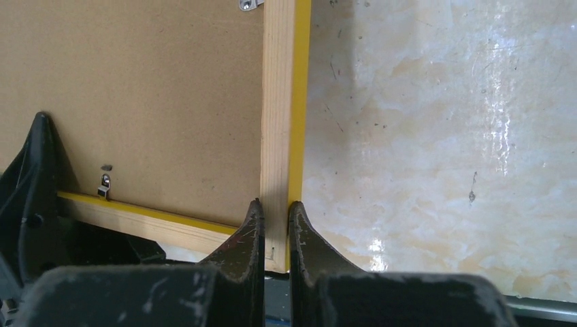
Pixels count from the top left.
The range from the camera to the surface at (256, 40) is 140 millimetres.
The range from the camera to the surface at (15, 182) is 196 millimetres.
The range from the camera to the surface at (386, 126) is 198 millimetres.
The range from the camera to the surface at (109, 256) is 204 millimetres.
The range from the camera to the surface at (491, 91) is 169 millimetres.
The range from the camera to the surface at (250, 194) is 156 millimetres.
